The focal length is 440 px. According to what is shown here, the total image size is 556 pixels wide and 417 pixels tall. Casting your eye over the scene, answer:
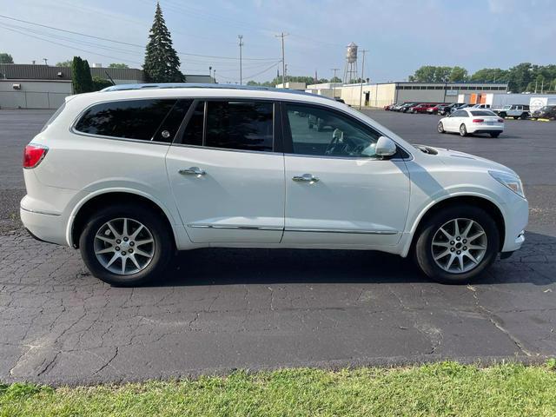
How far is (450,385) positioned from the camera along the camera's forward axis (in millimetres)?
2807

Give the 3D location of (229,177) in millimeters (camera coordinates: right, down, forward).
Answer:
(-445, -284, 4094)

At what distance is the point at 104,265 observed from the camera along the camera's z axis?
4262 mm

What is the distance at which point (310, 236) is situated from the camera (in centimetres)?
426

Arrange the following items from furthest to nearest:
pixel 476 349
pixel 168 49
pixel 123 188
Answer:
1. pixel 168 49
2. pixel 123 188
3. pixel 476 349

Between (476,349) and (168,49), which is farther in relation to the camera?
(168,49)

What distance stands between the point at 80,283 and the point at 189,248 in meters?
1.15

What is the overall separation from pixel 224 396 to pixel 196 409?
191 mm

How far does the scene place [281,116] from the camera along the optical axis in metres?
4.27

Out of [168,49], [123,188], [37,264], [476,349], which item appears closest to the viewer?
[476,349]

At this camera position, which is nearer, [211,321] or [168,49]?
[211,321]

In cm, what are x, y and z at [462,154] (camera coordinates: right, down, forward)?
(204, -60, 491)

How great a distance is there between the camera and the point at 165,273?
4.69 meters

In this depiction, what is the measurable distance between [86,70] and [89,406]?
5191cm

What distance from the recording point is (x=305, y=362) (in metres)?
3.09

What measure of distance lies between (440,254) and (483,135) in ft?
74.3

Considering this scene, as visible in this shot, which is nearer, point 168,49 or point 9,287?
point 9,287

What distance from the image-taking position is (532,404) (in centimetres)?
263

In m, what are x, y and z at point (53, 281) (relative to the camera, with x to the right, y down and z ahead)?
(-2.23, 0.73, 4.41)

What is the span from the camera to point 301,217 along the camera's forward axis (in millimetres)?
4207

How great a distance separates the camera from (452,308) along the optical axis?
3996 millimetres

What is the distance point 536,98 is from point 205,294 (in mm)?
59309

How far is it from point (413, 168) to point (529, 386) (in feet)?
6.92
